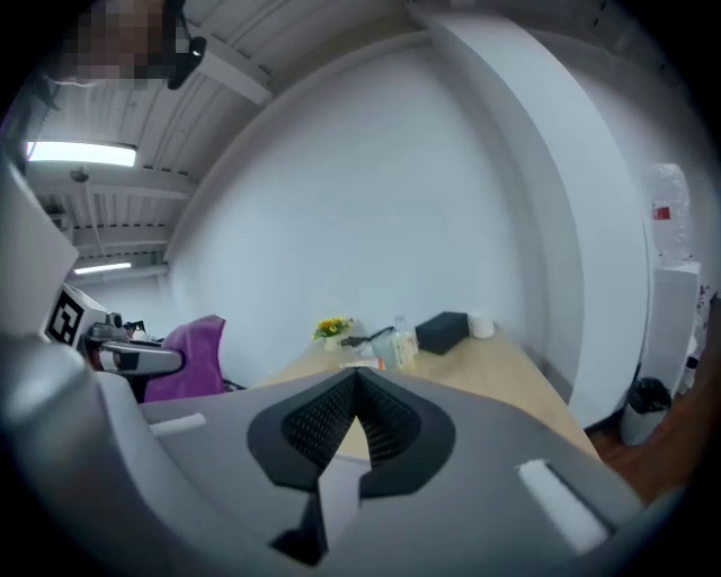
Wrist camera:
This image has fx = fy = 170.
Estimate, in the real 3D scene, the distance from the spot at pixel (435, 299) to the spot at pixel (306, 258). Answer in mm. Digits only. 768
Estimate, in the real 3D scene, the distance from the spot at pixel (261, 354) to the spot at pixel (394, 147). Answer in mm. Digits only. 1780
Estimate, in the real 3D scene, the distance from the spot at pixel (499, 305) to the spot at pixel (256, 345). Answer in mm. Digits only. 1748
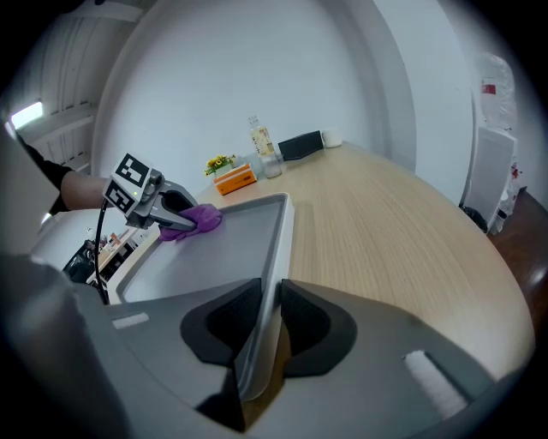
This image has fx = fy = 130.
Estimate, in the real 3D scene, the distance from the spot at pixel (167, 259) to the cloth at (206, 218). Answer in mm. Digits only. 114
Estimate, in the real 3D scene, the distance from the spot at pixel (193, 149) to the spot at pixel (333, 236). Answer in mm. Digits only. 1172
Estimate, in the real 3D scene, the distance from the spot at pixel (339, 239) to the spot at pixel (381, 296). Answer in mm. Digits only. 75
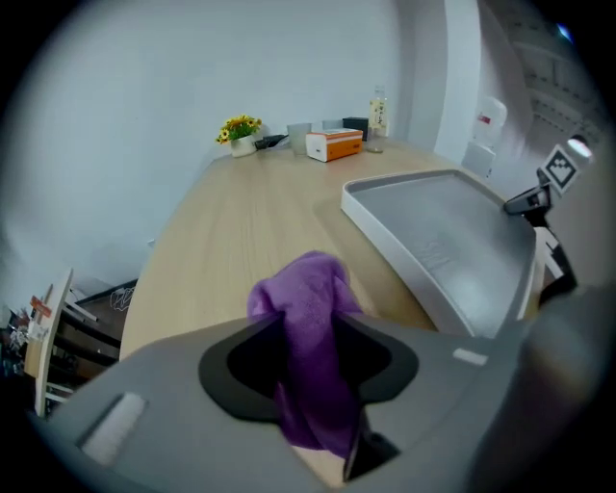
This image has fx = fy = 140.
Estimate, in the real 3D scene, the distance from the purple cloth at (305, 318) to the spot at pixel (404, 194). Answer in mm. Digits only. 244
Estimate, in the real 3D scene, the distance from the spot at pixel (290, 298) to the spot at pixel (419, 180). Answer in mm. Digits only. 328
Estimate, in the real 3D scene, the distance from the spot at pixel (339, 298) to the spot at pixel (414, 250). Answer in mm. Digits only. 106
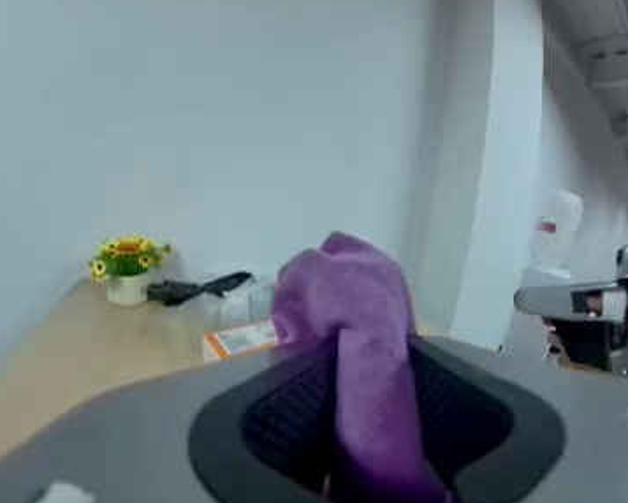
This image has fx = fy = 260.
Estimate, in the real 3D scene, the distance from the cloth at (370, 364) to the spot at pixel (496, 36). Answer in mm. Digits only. 1431
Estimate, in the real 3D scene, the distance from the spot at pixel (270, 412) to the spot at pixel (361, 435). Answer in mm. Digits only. 38
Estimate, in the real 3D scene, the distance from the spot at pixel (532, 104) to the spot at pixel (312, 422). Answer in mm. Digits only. 1589
